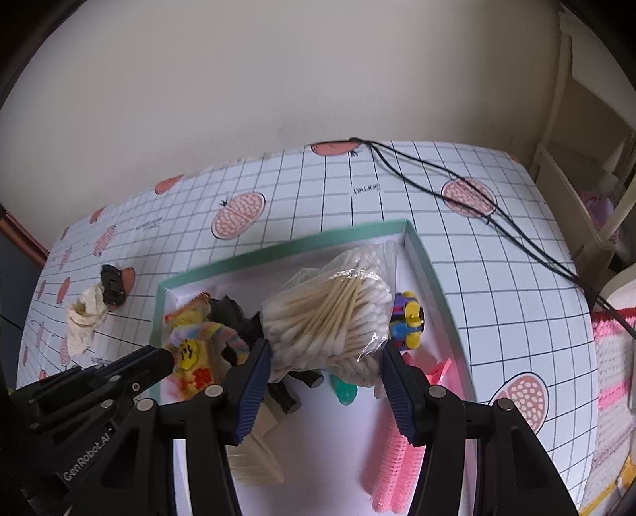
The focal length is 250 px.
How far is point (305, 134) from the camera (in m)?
0.33
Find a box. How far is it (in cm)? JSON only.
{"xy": [433, 278], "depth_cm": 15.5}
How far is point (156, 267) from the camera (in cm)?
24.7
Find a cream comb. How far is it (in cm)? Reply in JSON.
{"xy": [254, 456], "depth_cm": 10.5}
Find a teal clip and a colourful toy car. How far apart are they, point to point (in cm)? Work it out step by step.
Teal clip: pixel (343, 390), depth ≈ 14.4 cm
Colourful toy car: pixel (407, 320), depth ≈ 13.5 cm
Offset across the image ≈ 6.0 cm
Depth offset = 14.4 - 13.5 = 0.9 cm
Distance = √(offset across the image² + depth offset²) = √(6.0² + 0.9²) = 6.1 cm
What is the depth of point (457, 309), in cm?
16.8
